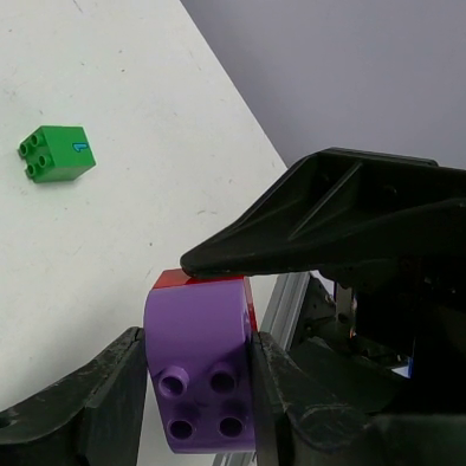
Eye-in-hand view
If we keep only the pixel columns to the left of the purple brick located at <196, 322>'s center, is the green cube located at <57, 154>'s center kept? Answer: Yes
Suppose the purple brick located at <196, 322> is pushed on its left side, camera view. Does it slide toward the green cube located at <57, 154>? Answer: No
